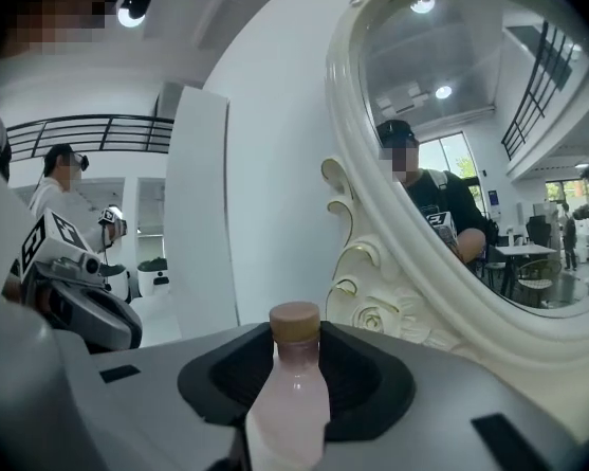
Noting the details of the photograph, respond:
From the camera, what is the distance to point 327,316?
0.24 metres

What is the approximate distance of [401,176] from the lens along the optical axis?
0.523 ft

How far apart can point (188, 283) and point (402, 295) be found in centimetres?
65.4

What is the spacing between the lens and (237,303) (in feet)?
2.08

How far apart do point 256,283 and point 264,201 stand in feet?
0.85

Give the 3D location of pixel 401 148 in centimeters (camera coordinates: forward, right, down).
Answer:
(16.5, 13.3, -11.0)

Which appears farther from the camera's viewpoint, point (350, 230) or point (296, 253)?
point (296, 253)

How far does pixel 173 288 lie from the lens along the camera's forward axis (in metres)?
0.49

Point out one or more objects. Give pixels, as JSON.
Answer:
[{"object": "small container", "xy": [295, 387]}]

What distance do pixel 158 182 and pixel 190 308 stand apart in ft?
9.27

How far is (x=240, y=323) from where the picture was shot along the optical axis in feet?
2.05

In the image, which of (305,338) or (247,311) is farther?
(247,311)

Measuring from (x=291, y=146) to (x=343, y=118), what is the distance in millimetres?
188

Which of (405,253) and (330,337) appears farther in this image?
(405,253)

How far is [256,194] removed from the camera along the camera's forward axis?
1.583 feet

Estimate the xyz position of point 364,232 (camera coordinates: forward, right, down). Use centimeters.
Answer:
(19.8, 9.1, -0.5)

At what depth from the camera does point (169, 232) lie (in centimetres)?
50.7

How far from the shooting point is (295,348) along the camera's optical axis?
0.298 ft
